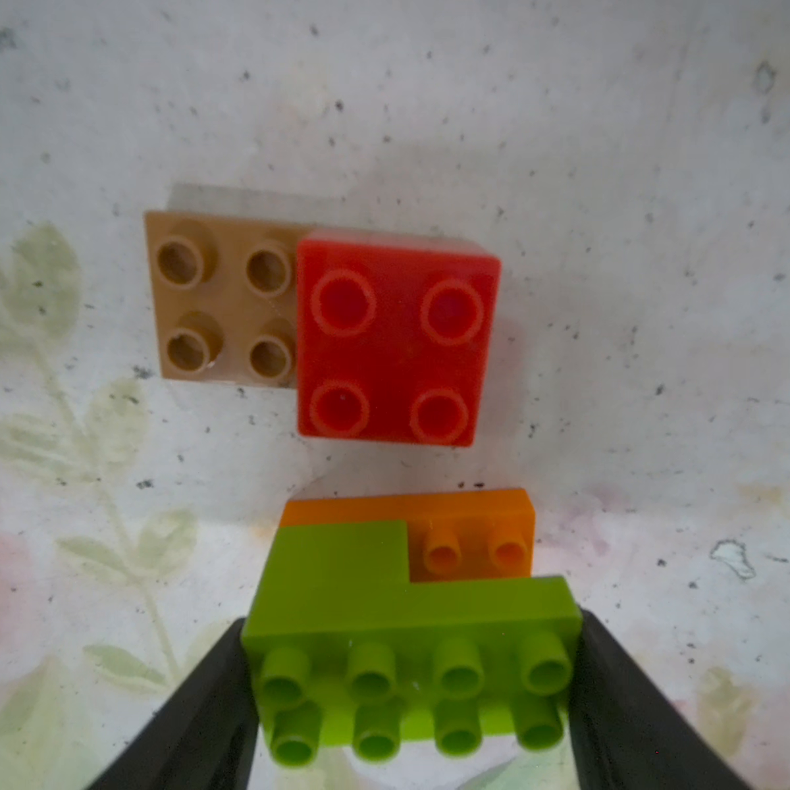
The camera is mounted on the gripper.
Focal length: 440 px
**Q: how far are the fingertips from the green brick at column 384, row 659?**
16 millimeters

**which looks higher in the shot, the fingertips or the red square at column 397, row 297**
The red square at column 397, row 297

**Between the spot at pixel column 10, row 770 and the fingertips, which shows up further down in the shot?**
The spot at pixel column 10, row 770

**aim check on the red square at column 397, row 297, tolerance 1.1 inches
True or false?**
False

